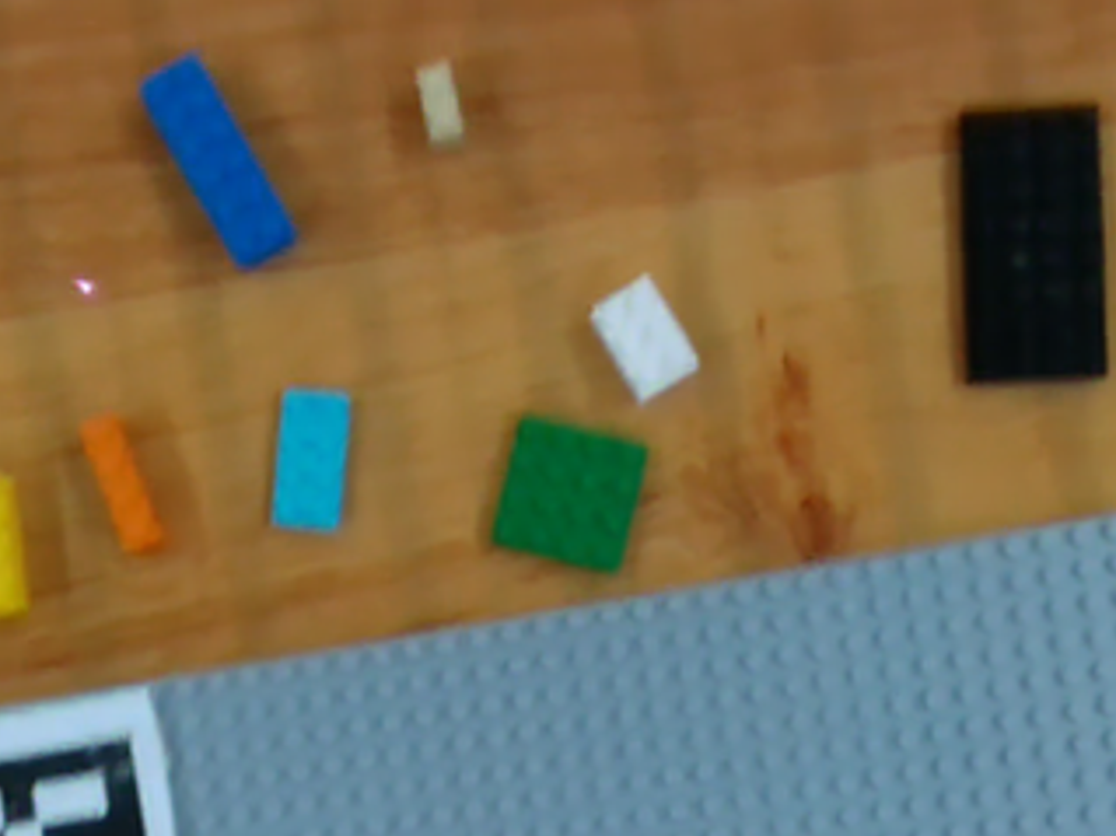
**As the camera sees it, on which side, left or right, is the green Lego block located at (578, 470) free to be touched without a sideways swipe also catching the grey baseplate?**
Left

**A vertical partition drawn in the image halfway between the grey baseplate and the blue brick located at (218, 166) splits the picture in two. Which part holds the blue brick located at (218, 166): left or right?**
Left

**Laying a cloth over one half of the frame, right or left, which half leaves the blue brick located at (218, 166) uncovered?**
Right

